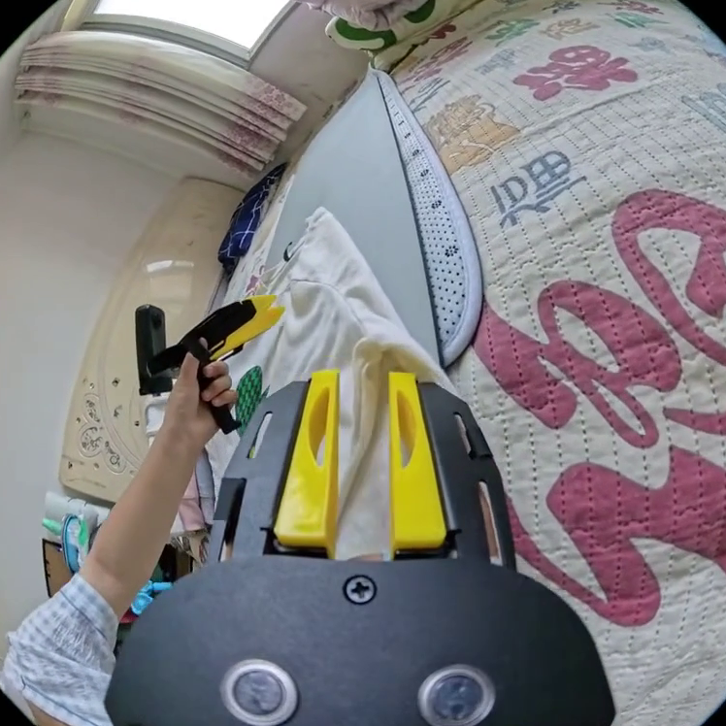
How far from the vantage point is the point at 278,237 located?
0.948 m

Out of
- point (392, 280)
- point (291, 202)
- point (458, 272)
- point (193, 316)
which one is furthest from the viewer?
point (193, 316)

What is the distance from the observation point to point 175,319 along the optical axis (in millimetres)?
1732

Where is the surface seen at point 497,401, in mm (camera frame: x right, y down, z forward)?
(110, 30, 206)

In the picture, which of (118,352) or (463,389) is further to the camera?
(118,352)

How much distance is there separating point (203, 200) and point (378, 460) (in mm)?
2895

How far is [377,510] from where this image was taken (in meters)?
0.230

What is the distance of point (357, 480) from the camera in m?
0.258

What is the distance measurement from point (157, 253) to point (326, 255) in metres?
2.175

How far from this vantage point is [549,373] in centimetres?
17.9

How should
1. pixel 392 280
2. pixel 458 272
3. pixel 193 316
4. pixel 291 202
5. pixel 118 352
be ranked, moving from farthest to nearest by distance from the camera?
pixel 193 316
pixel 118 352
pixel 291 202
pixel 392 280
pixel 458 272

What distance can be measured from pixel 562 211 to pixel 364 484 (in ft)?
1.038

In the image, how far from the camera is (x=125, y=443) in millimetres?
1310

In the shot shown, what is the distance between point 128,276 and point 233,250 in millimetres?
917

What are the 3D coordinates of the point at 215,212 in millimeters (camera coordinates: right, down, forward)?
(-1356, -1421, 2112)

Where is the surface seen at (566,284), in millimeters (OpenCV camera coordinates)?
(159, -63, 175)

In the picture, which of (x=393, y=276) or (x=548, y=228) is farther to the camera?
(x=393, y=276)

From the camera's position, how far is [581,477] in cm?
14.0

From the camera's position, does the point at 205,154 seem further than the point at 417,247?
Yes

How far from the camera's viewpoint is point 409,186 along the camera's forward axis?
1.173 ft

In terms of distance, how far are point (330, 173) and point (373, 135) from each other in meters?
0.196

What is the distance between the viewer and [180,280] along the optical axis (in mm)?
1820

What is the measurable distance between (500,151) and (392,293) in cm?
23.4
